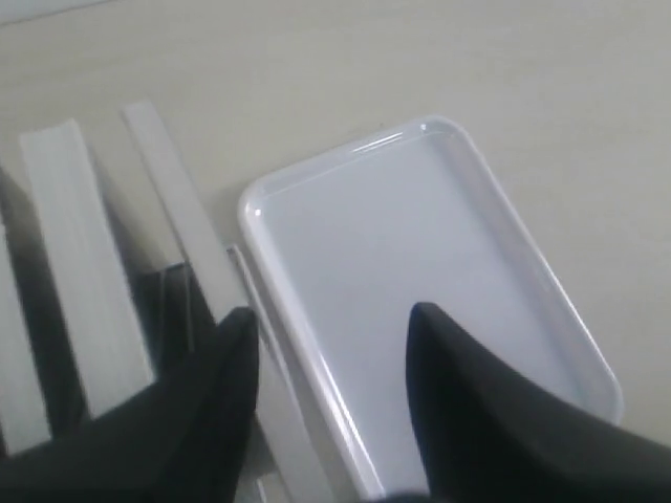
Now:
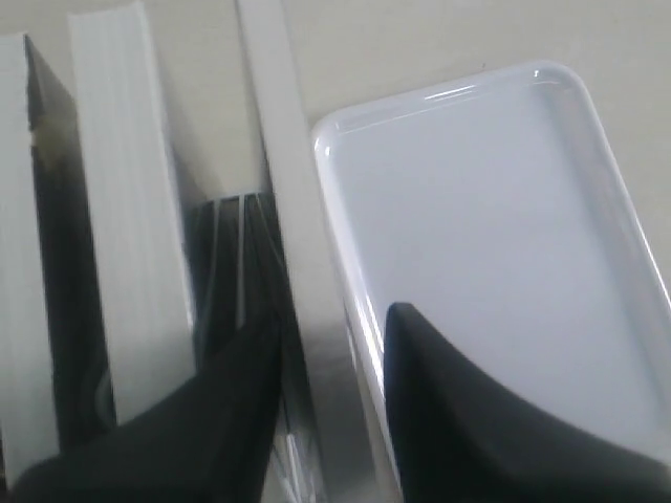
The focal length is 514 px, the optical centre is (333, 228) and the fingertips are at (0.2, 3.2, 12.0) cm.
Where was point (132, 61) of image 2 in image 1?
[75, 162]
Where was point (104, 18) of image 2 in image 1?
[47, 133]
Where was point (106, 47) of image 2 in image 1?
[52, 155]
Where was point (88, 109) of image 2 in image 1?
[43, 205]
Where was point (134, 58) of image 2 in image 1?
[76, 159]
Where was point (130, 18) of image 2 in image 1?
[68, 131]
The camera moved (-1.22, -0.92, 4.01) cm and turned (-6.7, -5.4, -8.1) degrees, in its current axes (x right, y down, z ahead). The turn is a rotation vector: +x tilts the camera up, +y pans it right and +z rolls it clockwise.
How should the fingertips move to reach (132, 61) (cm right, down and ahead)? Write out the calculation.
Same point in image 1: (75, 162)
Lens distortion: small
Without the rotation = (75, 162) rotated by (6.7, 5.4, 8.1) degrees = (143, 72)
Shift in x = 143 − 132 = 11 px
Pixels from centre = 143 − 333 = -190 px
Depth = (focal length × move right − pixels from centre × move ahead) ÷ shift = (514 × (-1.22) − (-190) × 4.01) ÷ 11 = (-627.08 − (-761.9)) ÷ 11 = 134.82 ÷ 11 = 12.3 cm
Right of the camera = (x − centre x) × depth ÷ focal length = (132 − 333) × 12.3 ÷ 514 = -4.8 cm
Down from the camera = (y − centre y) × depth ÷ focal length = (61 − 228) × 12.3 ÷ 514 = -4.0 cm
From the fingertips = (right, down, depth) − fingertips = (-4.8, -4.0, 12.3) − (0.2, 3.2, 12.0) = (-5.0, -7.2, 0.3) cm
Would the fingertips close on that exact spot? no
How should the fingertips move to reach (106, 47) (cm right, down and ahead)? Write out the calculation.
Same point in image 1: (52, 155)
Lens distortion: small, but the shift is too small to rely on once the turn is undone
Depth by eye ≈ 12.3 cm
Right of the camera = (x − centre x) × depth ÷ focal length = (106 − 333) × 12.3 ÷ 514 = -5.4 cm
Down from the camera = (y − centre y) × depth ÷ focal length = (47 − 228) × 12.3 ÷ 514 = -4.3 cm
From the fingertips = (right, down, depth) − fingertips = (-5.4, -4.3, 12.3) − (0.2, 3.2, 12.0) = (-5.6, -7.5, 0.3) cm
Would the fingertips close on that exact spot? no
